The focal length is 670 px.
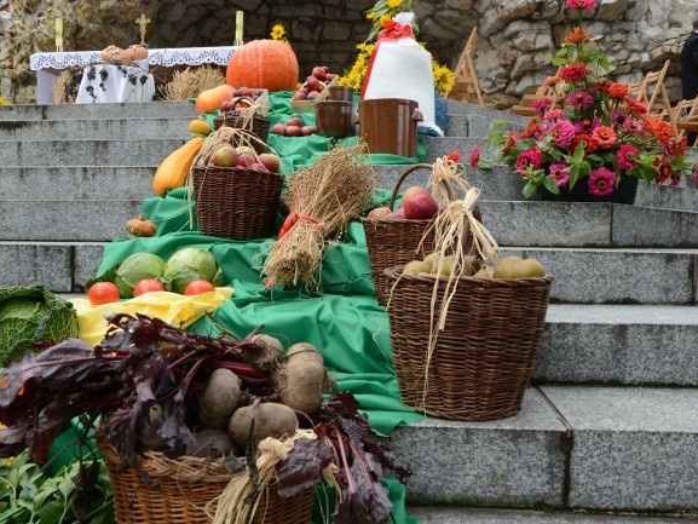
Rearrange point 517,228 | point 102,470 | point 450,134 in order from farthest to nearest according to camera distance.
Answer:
point 450,134 > point 517,228 > point 102,470

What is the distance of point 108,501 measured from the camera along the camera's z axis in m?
1.80

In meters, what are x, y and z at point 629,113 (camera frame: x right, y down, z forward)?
(1.56, -0.83, 3.69)

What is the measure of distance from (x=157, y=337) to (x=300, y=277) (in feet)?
3.90

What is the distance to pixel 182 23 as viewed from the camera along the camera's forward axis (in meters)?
15.4

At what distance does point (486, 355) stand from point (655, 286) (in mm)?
1396

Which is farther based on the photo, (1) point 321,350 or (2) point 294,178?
(2) point 294,178

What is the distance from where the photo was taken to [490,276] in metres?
1.90

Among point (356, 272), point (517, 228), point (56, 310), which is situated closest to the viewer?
point (56, 310)

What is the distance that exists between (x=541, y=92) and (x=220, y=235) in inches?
328

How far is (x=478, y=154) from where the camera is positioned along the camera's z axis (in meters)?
3.85

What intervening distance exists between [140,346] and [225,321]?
90 cm

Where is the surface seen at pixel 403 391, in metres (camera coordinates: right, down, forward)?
(0.17, 0.41, 2.10)

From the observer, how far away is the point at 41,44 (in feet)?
45.5

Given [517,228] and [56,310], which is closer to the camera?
[56,310]

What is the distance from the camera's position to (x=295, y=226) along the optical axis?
2783 mm

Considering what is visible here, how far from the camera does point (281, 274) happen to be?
2.69 metres

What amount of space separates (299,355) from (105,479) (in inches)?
26.0

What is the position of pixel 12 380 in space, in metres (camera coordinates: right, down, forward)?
(-0.78, 0.28, 1.55)

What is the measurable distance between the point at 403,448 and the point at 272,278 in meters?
0.96

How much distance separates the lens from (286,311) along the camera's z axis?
2.47m

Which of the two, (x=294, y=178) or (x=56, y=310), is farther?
(x=294, y=178)

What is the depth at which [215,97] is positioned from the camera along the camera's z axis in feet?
17.2
